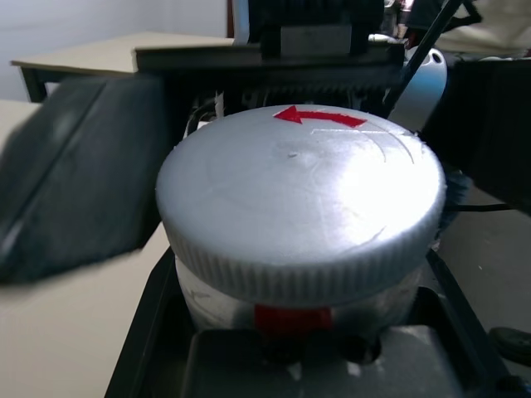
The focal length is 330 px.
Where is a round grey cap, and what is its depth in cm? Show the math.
Pixel: (301, 205)
Edge pixels: (158, 206), (441, 206)
Apparent size = 441 − 158 = 283 px
True size ≈ 5.6 cm
Depth = focal length × true size / apparent size = 330 × 5.6 / 283 = 6.5 cm
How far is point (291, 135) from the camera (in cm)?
8.1
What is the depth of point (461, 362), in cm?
6.7
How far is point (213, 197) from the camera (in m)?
0.066
